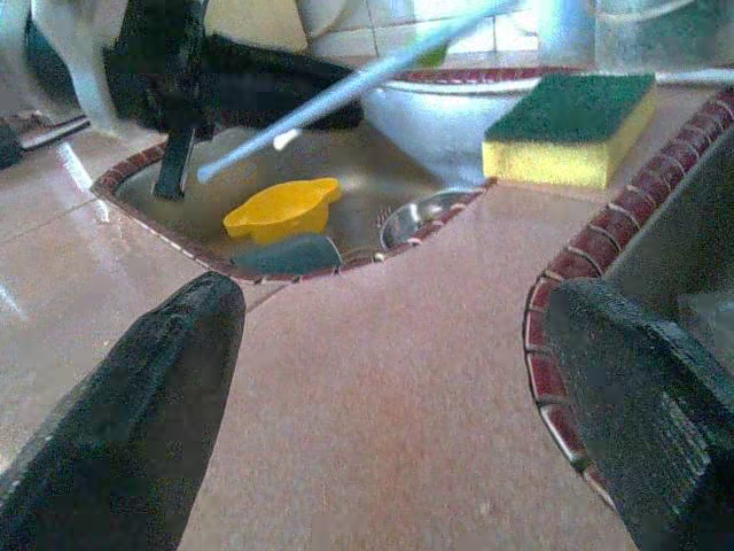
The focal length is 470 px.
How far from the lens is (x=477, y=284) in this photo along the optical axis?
0.186 m

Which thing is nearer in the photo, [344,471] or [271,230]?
[344,471]

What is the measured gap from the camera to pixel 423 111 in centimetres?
50.6

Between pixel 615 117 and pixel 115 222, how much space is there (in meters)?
0.352

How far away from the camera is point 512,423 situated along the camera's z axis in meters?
0.133

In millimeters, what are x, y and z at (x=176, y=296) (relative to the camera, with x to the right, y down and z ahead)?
(-35, 5, 85)

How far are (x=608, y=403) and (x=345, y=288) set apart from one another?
140 mm

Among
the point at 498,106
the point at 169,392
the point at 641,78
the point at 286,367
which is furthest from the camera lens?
the point at 498,106

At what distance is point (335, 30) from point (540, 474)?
2.243 feet

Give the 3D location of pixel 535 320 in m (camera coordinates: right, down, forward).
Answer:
(0.060, 0.018, 0.163)

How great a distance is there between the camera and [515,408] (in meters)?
0.137

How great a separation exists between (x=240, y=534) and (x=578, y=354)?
0.338 ft

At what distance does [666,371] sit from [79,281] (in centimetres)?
31.7

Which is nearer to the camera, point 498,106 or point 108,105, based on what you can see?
point 108,105

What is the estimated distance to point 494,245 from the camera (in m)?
0.205

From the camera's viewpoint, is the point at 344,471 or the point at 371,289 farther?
the point at 371,289

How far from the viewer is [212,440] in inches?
3.20

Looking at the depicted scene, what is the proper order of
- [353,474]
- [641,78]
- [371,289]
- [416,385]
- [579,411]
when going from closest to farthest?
[579,411]
[353,474]
[416,385]
[371,289]
[641,78]

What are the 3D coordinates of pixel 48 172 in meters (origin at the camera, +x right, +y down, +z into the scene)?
(-0.398, -0.122, 0.578)

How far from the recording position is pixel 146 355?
0.218ft

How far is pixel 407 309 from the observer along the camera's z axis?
18.5cm

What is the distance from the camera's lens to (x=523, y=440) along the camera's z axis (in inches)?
5.04

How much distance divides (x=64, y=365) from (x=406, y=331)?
164mm
